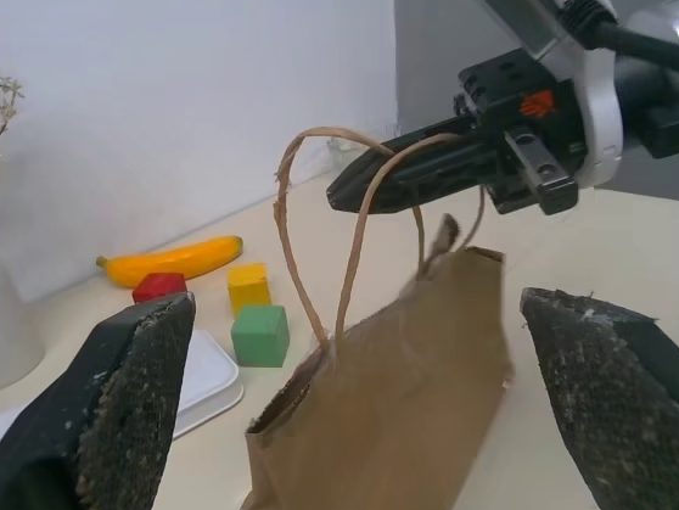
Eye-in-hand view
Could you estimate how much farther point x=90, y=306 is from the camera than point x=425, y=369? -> Around 28.4 cm deeper.
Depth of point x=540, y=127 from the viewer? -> The depth is 20.2 cm.
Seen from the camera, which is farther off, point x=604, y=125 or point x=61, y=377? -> Point x=604, y=125, by depth.
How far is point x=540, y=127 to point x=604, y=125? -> About 2.3 cm, straight-line.
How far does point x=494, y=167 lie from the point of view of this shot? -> That's 21.1 cm.
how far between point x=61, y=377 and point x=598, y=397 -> Somewhere around 8.1 cm.
